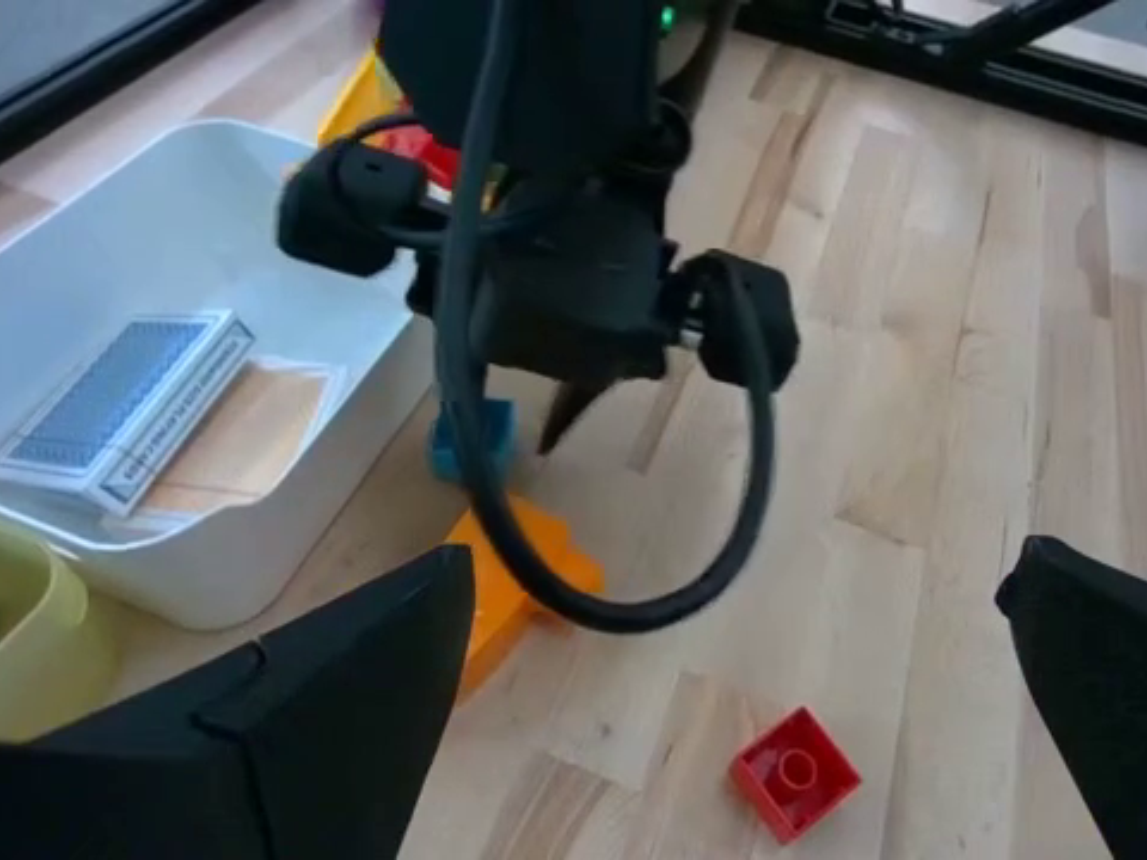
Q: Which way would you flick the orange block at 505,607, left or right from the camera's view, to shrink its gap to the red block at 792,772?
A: Right.
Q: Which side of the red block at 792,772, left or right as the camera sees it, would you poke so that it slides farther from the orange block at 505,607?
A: Left.
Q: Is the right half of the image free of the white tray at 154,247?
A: Yes.
